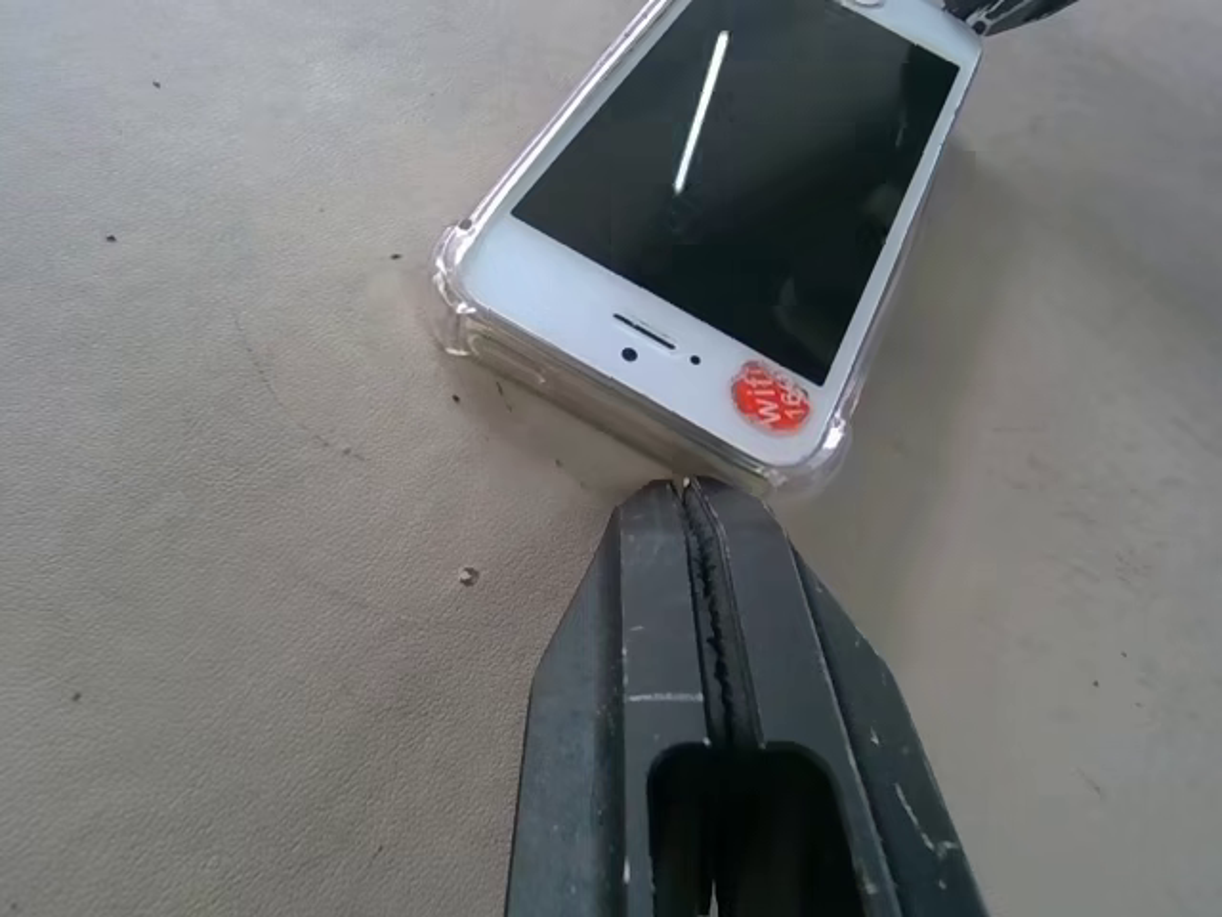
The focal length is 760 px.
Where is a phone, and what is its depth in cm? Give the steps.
Pixel: (680, 266)
Endpoints: (535, 140), (897, 268)
Apparent size = √((897 − 535)² + (268 − 140)²) = 384 px
True size ≈ 5.8 cm
Depth = focal length × true size ÷ apparent size = 760 × 5.8 ÷ 384 = 11.5 cm
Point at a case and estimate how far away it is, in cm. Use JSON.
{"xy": [468, 329], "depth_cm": 10.1}
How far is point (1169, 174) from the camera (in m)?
0.17
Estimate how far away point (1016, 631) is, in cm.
10.9
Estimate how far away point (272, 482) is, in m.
0.09
